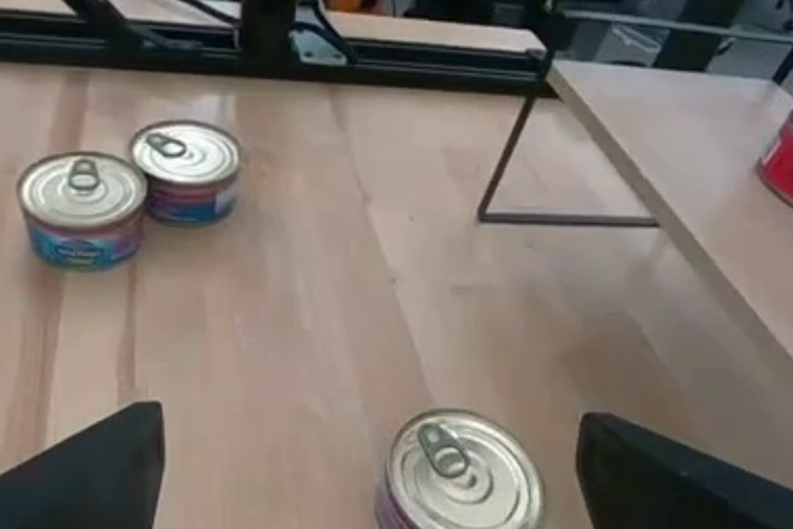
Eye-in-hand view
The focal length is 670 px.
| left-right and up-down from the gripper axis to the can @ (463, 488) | Right: 0.066 m, down: 0.149 m |
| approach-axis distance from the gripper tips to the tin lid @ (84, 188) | 0.370 m |
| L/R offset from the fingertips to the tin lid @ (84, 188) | Left: 0.171 m |
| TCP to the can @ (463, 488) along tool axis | 0.198 m |
